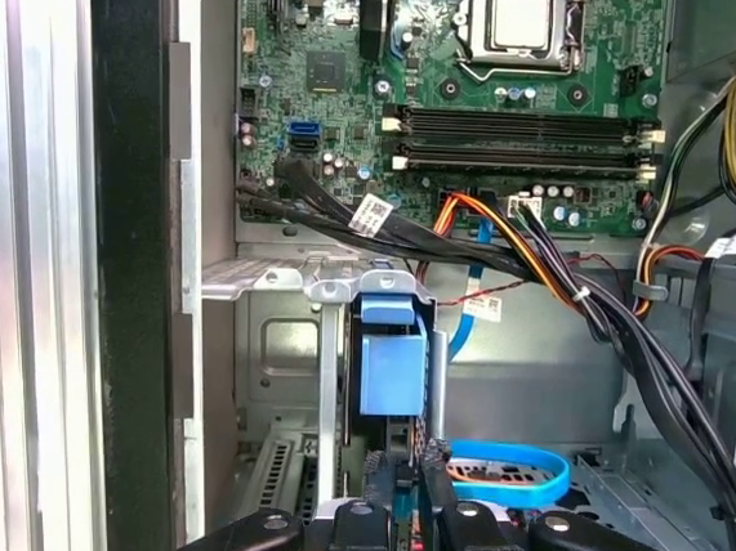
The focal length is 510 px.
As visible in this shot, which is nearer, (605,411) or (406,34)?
(406,34)

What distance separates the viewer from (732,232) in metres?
0.245

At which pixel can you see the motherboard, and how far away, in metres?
[477,89], 0.291 metres

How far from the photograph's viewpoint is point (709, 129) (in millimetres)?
303

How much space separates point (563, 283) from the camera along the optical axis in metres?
0.250

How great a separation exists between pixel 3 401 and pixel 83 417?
51mm

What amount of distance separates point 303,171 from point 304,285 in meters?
0.098

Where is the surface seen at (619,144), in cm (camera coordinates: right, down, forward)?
(14.4, -7.5, 29.1)

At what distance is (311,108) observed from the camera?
289mm

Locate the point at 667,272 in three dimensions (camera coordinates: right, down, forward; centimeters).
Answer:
(16.5, -0.2, 27.9)

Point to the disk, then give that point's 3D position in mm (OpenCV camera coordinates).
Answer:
(392, 353), at (8, 25, 164)

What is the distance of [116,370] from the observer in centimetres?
14.4

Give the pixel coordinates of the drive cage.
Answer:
(329, 404)

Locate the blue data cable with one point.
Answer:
[509,470]

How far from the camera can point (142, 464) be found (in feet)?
0.483

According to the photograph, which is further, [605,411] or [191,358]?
[605,411]

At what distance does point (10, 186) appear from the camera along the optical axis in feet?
1.005

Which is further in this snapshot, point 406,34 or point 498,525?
point 406,34

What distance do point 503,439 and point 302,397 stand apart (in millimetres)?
135

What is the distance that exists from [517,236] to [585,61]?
123mm

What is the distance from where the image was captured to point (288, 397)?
322 millimetres
